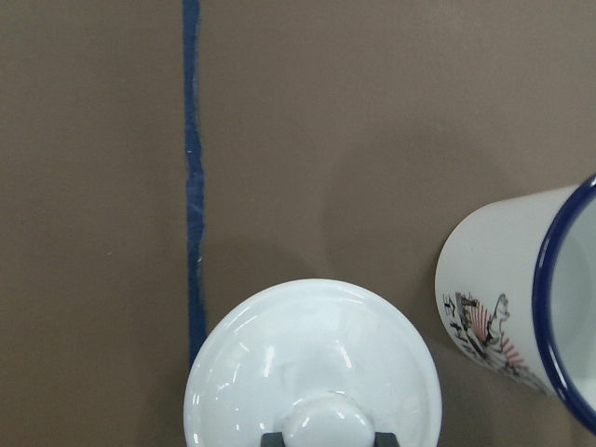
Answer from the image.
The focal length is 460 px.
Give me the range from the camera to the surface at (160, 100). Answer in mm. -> Depth: 231 mm.
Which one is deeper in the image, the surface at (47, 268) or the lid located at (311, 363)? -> The surface at (47, 268), it's more distant.
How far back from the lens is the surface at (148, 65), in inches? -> It's roughly 9.1 in from the lens.
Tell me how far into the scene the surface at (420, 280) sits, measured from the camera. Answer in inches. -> 9.5 in, roughly.
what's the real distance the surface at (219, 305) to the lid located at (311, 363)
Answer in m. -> ~0.079 m
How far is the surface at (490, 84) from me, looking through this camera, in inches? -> Somewhere near 9.9 in.
